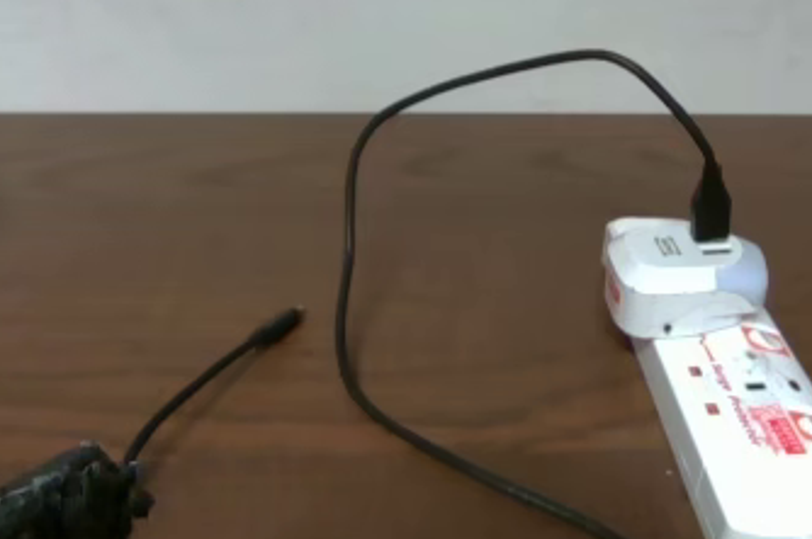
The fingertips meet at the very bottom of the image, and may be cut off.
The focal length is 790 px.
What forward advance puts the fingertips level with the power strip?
It's 14.1 cm.
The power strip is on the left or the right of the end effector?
Right, no doubt.
